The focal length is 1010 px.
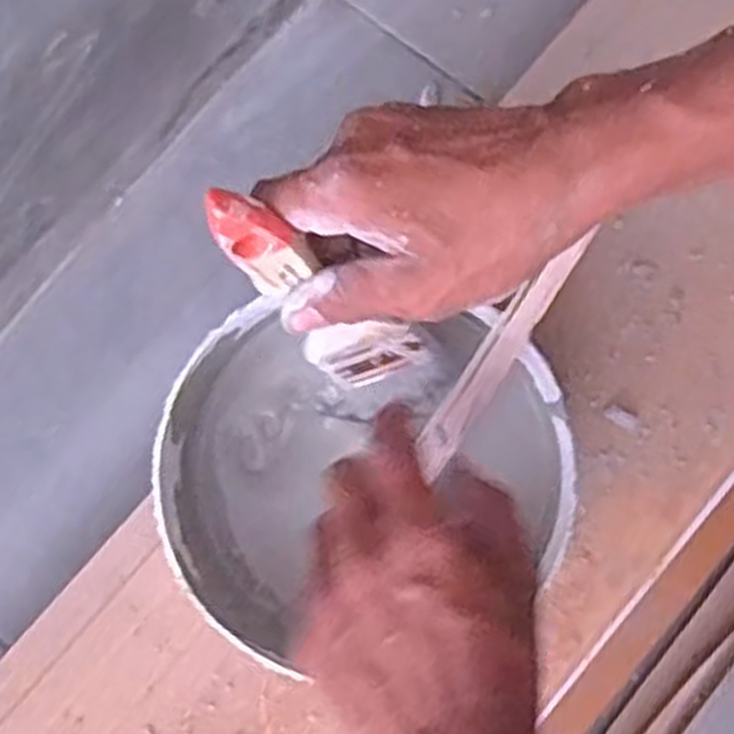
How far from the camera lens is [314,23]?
1.966 feet

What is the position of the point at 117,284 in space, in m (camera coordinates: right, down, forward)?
(-0.143, -0.048, 0.587)

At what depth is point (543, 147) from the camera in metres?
0.325

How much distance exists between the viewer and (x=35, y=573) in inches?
21.96

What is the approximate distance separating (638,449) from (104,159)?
0.330 m

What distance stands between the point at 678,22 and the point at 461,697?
1.232ft

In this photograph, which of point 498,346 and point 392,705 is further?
point 498,346

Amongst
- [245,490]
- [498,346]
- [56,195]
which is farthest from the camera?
[56,195]

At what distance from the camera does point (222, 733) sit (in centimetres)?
49.6

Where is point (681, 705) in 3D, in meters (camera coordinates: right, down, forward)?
(0.156, 0.167, 0.501)

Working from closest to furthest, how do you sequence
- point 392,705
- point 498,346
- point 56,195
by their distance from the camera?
point 392,705 < point 498,346 < point 56,195

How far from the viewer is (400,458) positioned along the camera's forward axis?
0.361 meters

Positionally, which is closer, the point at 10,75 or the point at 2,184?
the point at 10,75

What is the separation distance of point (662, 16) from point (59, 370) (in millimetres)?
385

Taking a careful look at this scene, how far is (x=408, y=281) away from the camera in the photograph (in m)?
0.355

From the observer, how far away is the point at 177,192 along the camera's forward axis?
0.577 m

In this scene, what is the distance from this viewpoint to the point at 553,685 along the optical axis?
485 mm

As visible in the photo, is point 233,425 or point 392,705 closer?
point 392,705

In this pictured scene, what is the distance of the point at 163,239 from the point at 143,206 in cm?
2.4

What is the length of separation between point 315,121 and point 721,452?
28.6 centimetres

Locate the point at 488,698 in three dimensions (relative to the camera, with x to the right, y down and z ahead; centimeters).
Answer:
(3.8, 10.4, 32.1)

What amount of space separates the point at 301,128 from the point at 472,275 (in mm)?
263

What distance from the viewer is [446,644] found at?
1.066 feet
